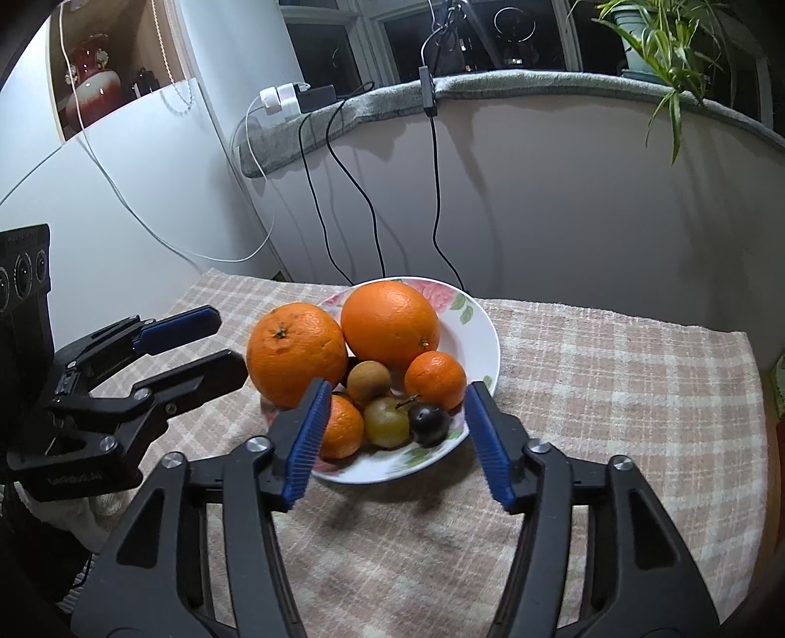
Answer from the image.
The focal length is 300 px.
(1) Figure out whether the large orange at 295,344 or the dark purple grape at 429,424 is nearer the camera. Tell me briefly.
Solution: Going with the dark purple grape.
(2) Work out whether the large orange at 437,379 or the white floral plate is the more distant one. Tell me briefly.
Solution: The white floral plate is deeper.
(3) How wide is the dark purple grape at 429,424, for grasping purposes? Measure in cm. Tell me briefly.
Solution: 2.1 cm, roughly.
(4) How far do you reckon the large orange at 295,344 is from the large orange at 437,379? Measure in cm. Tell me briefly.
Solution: Best guess: 8.8 cm.
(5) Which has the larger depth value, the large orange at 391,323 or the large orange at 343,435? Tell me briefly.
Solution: That would be the large orange at 391,323.
